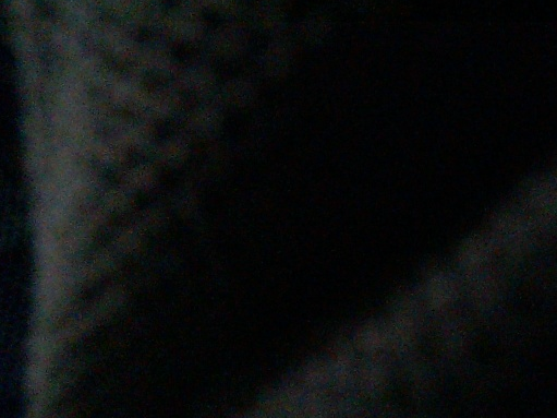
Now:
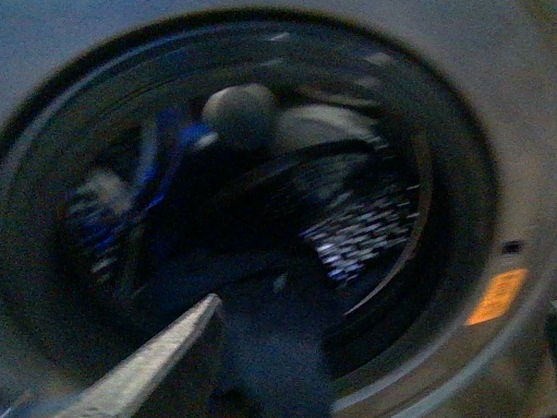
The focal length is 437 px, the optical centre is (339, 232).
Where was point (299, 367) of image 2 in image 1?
out of view
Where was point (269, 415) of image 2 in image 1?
out of view
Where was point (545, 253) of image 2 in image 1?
out of view
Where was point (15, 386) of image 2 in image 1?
out of view
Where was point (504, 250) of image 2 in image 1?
out of view
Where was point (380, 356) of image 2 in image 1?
out of view
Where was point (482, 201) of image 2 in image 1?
out of view
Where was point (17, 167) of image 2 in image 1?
out of view
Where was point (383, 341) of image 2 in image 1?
out of view
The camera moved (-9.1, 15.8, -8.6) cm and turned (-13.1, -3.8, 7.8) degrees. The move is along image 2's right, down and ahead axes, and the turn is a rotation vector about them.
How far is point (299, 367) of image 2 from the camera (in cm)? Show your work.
Same point in image 1: out of view, so can't triangulate
Depth ≈ 41.1 cm
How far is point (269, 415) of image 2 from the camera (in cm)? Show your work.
Same point in image 1: out of view, so can't triangulate
Depth ≈ 39.5 cm
